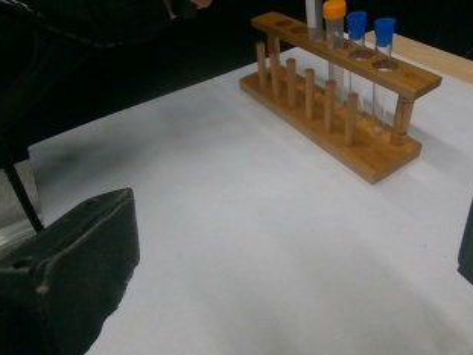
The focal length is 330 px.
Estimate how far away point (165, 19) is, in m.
0.302
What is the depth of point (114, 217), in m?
0.074
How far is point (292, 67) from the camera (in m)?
0.351
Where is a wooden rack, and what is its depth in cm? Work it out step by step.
Location: (373, 147)
Opposite edges: (315, 140), (350, 48)
Size in the image = √((350 − 315)² + (140 − 48)²) = 98 px
Physical size ≈ 9.5 cm
Distance from the camera = focal length × physical size ÷ size in the image = 330 × 9.5 ÷ 98 = 32.0 cm
